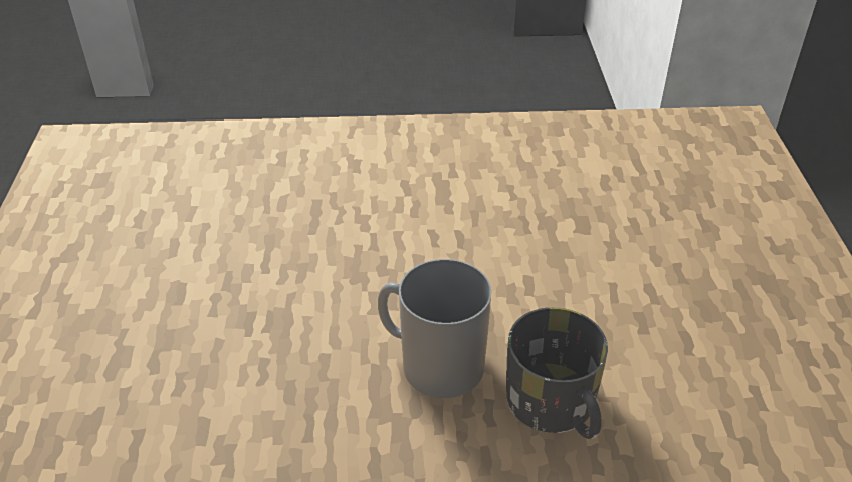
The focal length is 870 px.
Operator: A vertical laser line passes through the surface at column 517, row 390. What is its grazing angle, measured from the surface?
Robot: ~2°.
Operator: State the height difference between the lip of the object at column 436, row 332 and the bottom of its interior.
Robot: ~10.2 cm.
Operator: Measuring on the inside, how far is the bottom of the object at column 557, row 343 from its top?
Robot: ~7.5 cm.
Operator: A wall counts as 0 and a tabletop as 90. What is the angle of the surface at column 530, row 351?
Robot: ~3°.
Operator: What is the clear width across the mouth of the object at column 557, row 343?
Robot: ~8.5 cm.
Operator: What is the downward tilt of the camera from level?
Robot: ~42°.
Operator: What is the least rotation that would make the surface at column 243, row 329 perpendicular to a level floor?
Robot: ~90°.
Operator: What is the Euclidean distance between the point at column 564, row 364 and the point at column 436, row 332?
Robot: ~16.0 cm.
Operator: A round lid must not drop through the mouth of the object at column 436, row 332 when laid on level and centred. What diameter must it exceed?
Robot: ~8.2 cm.
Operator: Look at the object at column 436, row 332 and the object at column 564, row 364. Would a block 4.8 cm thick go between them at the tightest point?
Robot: No.
